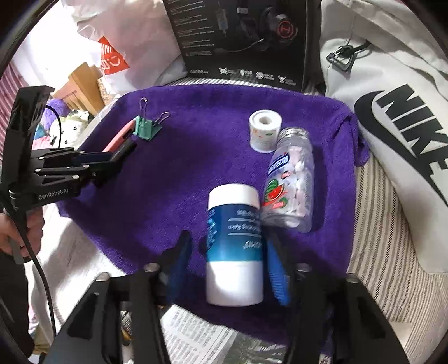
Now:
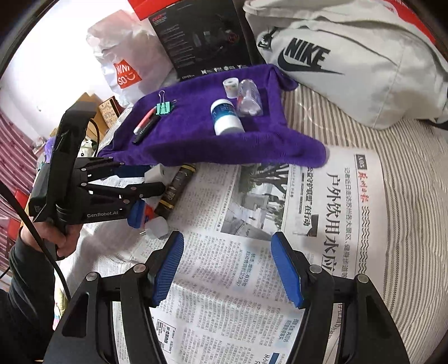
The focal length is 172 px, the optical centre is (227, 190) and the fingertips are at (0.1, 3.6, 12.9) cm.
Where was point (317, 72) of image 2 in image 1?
[420, 174]
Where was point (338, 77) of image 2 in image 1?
[444, 212]
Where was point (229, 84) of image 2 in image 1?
[261, 128]
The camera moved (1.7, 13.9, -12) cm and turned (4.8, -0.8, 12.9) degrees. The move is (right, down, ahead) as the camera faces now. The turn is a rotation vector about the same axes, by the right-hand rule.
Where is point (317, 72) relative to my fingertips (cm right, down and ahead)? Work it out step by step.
Same point in image 1: (420, 174)
Lens distortion: too large to triangulate
Depth ≈ 19.1 cm
Right of the camera ≈ 13.7 cm
Down from the camera ≈ -18.1 cm
Offset = (right, down, depth) − fingertips = (13.7, -18.1, 19.1) − (0.1, 3.6, 12.9) = (13.6, -21.7, 6.2) cm
Between the fingers? no
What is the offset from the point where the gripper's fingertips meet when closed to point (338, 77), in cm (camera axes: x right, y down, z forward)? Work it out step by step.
Same point in image 1: (444, 212)
Lens distortion: too large to triangulate
Depth ≈ 16.4 cm
Right of the camera ≈ 15.3 cm
Down from the camera ≈ -15.7 cm
Offset = (right, down, depth) − fingertips = (15.3, -15.7, 16.4) − (0.1, 3.6, 12.9) = (15.2, -19.3, 3.5) cm
Between the fingers? no
